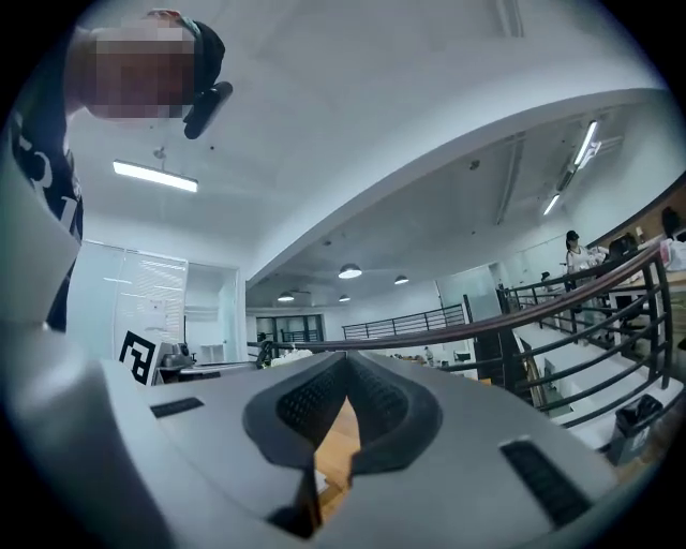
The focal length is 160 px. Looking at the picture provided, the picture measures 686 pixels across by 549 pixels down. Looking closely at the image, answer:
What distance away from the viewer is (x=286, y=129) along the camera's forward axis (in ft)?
5.857

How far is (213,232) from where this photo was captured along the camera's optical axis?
2575 mm

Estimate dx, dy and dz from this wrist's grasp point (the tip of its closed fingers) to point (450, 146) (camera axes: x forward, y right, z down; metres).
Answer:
(0.757, 0.756, -0.953)

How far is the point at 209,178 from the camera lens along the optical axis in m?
2.107

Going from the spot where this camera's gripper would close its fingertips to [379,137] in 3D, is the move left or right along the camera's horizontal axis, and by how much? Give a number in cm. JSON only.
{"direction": "right", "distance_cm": 33.4}

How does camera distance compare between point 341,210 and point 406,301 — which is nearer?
point 341,210

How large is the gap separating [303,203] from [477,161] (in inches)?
103.06

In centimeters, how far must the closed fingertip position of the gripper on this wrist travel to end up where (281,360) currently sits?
54.8

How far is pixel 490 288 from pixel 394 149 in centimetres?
596.0

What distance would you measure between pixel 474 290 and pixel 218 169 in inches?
303.62

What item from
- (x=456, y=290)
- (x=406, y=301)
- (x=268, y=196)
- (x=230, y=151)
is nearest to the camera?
(x=230, y=151)

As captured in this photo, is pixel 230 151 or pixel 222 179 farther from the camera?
pixel 222 179

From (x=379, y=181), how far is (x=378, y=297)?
21.211 feet

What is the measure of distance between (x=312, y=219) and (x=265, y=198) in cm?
188.1

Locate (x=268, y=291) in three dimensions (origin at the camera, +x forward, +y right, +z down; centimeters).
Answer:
(523.7, -265.5, 64.8)

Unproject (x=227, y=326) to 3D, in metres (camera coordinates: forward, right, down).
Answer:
(2.772, -2.390, 1.099)

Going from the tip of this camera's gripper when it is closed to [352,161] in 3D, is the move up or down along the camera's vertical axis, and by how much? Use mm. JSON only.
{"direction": "up", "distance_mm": 1188}

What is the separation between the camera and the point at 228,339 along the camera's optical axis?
2.666 meters

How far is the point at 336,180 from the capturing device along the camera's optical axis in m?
1.580

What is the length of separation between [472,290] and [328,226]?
5.863m

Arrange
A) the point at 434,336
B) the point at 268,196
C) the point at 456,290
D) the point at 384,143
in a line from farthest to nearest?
the point at 456,290 → the point at 268,196 → the point at 384,143 → the point at 434,336

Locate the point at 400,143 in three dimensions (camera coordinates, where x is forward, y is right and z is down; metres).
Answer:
(1.111, 0.457, -1.084)

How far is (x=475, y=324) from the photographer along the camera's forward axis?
706 mm

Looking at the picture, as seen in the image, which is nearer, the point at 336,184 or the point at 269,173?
the point at 336,184

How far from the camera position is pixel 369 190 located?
50.25 inches

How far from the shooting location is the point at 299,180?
2166mm

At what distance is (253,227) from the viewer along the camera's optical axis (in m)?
3.134
